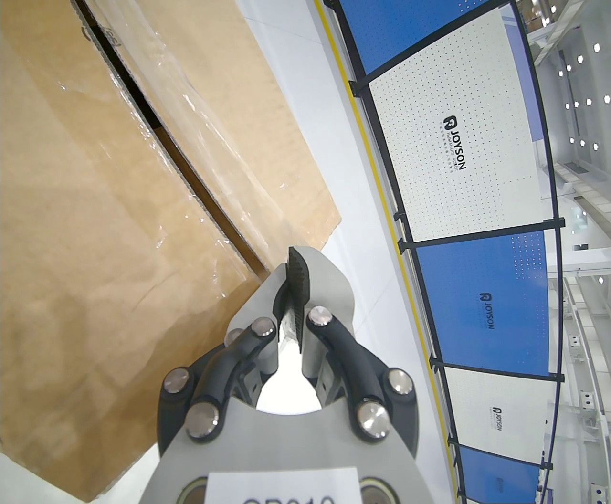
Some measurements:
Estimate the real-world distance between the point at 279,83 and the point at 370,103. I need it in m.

1.04 m.

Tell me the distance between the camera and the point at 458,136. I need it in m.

1.63 m.

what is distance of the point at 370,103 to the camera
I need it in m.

1.92 m.

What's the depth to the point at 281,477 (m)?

0.05 m.

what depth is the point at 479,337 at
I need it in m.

2.13 m.

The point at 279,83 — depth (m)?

1.28 m.

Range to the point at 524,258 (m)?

1.66 m.

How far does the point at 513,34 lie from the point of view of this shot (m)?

1.19 m.

